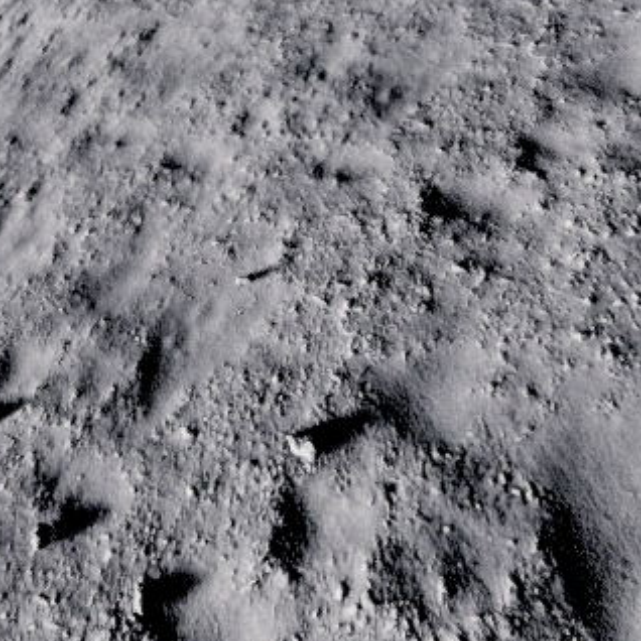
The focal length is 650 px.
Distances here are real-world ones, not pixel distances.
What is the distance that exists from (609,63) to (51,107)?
9086mm

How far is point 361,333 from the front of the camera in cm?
552

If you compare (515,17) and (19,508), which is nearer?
(19,508)

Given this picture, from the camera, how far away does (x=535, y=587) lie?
3.68m

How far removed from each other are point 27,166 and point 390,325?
737cm

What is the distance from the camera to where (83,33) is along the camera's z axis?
13500 mm

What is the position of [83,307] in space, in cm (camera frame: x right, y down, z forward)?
(-247, -14, 744)

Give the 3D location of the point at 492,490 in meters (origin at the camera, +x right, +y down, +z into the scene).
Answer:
(1.16, 1.13, 4.16)

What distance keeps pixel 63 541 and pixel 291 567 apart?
2.05 metres

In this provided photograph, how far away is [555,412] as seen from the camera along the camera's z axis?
14.1ft

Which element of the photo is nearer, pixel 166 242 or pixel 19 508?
pixel 19 508

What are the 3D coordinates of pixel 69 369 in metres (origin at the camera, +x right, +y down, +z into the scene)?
(-2.40, 0.48, 6.83)

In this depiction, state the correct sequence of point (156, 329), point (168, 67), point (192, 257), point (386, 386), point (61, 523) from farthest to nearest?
point (168, 67)
point (192, 257)
point (156, 329)
point (61, 523)
point (386, 386)

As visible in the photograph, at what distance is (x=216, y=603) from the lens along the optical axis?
454cm

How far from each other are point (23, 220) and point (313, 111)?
4.18 m

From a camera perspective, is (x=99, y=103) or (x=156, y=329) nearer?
(x=156, y=329)

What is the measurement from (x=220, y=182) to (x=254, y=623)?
520cm

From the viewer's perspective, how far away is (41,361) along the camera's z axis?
7112 mm

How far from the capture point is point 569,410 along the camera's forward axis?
168 inches

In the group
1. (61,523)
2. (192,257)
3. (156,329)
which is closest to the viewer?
(61,523)

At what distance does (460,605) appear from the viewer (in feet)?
12.5

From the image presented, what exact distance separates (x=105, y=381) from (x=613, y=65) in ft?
19.9

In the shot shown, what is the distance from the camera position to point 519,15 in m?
7.80
